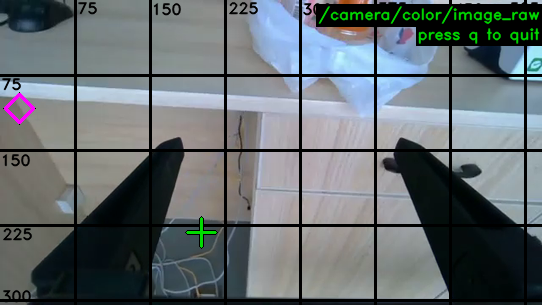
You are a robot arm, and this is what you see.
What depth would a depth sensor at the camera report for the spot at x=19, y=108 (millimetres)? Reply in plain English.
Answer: In this image, the depth of the spot at x=19, y=108 is roughly 856mm.
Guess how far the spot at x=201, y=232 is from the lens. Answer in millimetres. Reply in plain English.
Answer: The z-distance from the camera to the spot at x=201, y=232 is 1219mm.
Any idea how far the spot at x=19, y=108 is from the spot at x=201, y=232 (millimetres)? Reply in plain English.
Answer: A straight line from the spot at x=19, y=108 to the spot at x=201, y=232 would be 763mm long.
